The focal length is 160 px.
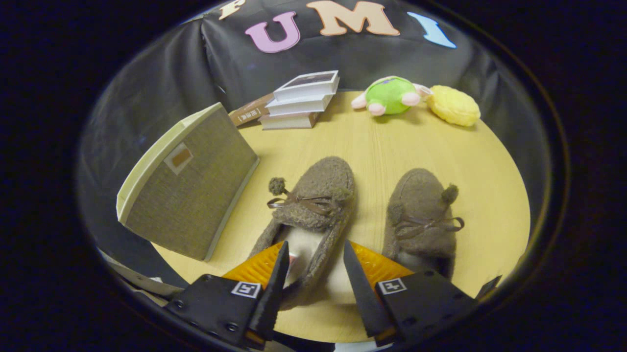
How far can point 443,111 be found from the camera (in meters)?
0.283

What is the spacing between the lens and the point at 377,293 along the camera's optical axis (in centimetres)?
6.0

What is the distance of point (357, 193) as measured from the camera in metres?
0.244

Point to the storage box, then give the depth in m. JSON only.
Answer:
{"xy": [188, 183], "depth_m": 0.184}

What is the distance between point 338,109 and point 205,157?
0.387 meters

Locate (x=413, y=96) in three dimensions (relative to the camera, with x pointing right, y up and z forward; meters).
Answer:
(0.210, 0.215, 0.254)

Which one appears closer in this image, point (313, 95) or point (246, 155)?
point (246, 155)

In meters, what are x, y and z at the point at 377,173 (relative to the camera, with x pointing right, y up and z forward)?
(0.102, 0.017, 0.260)

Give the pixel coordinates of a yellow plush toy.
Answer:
[453,106]

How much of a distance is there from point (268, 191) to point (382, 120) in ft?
1.083

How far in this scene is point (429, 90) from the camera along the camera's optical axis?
0.898ft

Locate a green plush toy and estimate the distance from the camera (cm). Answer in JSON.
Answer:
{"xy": [390, 95], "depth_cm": 29.0}

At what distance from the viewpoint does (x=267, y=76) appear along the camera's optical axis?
662 millimetres

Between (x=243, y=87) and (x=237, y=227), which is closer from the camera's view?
(x=237, y=227)

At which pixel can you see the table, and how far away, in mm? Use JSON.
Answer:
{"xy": [392, 146], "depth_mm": 292}

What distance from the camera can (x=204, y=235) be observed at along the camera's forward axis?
20.9cm

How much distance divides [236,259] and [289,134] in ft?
1.124

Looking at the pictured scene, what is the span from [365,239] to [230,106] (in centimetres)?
111.3

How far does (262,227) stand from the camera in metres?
0.235

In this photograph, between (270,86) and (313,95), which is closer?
(313,95)

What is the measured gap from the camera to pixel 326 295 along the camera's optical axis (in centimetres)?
14.9
